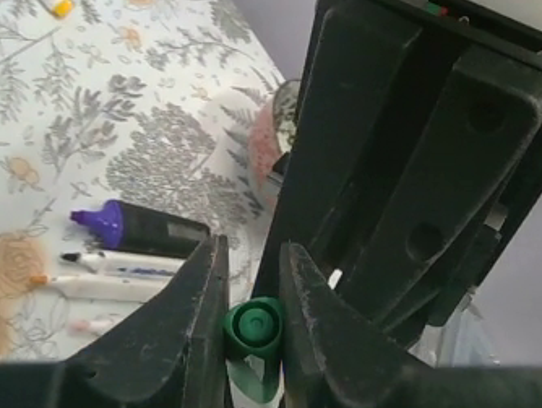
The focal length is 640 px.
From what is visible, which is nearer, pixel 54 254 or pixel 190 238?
pixel 54 254

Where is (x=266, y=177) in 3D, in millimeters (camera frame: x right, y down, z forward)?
(-3, -17, 416)

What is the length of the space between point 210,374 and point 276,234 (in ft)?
0.242

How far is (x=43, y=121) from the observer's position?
337mm

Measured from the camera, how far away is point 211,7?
513 millimetres

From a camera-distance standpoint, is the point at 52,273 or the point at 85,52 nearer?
the point at 52,273

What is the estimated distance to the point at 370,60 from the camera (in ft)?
0.472

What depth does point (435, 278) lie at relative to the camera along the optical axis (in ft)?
0.582

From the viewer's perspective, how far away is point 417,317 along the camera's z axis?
0.195m

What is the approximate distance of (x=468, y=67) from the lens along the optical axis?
0.444 feet

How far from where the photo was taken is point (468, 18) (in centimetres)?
14.6

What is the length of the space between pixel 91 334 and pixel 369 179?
20.1cm

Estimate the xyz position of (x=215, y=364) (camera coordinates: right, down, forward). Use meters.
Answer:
(-0.009, 0.025, 0.099)

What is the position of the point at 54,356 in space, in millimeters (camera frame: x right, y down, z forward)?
(-99, 70, 292)

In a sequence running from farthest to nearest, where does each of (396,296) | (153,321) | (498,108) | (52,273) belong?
(52,273) → (396,296) → (498,108) → (153,321)

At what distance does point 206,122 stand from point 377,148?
0.306 m

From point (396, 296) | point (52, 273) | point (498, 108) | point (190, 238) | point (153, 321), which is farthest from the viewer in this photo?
point (190, 238)

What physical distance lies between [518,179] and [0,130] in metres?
0.248

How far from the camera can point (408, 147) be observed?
156mm

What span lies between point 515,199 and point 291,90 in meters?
0.287

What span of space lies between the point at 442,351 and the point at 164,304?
0.543 m

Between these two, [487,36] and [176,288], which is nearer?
[176,288]

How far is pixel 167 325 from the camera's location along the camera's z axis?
3.64 inches
